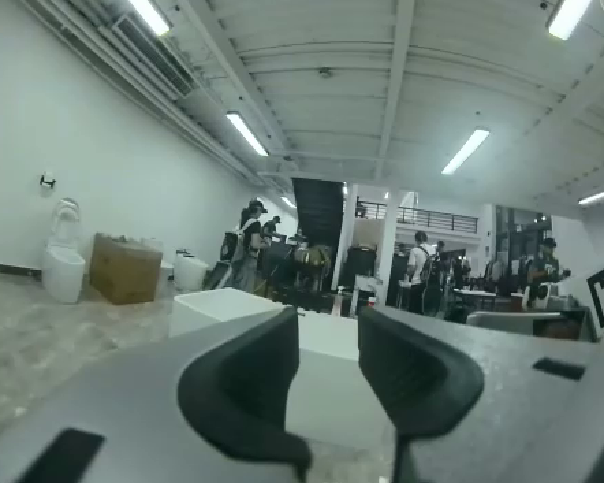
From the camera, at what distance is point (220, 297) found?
5.358ft

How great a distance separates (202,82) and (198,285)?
323.2cm

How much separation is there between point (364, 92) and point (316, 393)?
8.975 feet

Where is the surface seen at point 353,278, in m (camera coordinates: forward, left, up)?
(4.017, -0.999, -0.746)

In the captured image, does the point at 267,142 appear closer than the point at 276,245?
Yes

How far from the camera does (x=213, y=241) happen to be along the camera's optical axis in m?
4.629

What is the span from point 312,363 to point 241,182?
4736 millimetres

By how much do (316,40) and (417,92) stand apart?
3.937 ft

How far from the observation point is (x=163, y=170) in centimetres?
296.0

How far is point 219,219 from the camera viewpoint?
4.636 metres

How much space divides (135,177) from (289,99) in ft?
8.081

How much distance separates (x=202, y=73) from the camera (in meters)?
1.999

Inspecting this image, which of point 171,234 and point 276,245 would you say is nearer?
point 171,234

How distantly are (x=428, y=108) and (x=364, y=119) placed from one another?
857 millimetres

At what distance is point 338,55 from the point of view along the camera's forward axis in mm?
1482

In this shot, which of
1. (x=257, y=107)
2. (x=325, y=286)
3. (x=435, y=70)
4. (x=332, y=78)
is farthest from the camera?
(x=325, y=286)

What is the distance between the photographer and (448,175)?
3.193m

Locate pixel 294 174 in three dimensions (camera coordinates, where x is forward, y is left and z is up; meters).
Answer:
(4.391, 0.185, 1.468)

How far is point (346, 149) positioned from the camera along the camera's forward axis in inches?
129.02

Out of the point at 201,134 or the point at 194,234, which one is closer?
the point at 201,134

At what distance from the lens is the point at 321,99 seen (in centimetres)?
217.8

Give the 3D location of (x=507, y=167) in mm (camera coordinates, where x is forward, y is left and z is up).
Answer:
(2293, -3378, 1116)

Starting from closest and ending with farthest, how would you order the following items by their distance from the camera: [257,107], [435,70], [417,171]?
[435,70]
[257,107]
[417,171]
